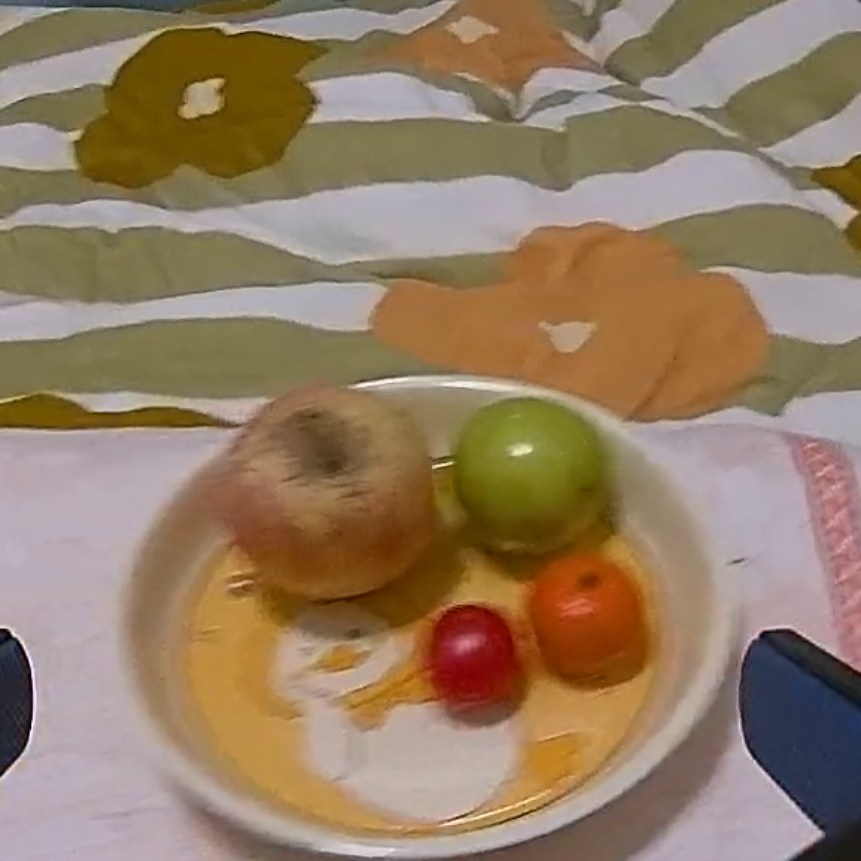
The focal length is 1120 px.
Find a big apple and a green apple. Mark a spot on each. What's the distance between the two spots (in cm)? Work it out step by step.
Big apple: pixel (332, 487), depth ≈ 34.4 cm
Green apple: pixel (534, 471), depth ≈ 36.3 cm
Gap across the image ≈ 6.5 cm
Depth gap = 36.3 - 34.4 = 1.9 cm
Distance = sqrt(gap across the image^2 + depth gap^2) = sqrt(6.5^2 + 1.9^2) = 6.8 cm
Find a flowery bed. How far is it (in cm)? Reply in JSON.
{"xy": [210, 237], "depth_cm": 91.4}
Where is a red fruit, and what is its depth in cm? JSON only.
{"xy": [477, 653], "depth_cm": 33.0}
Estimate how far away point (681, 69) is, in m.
1.09
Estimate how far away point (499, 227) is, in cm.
87.6
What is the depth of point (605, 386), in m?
0.74
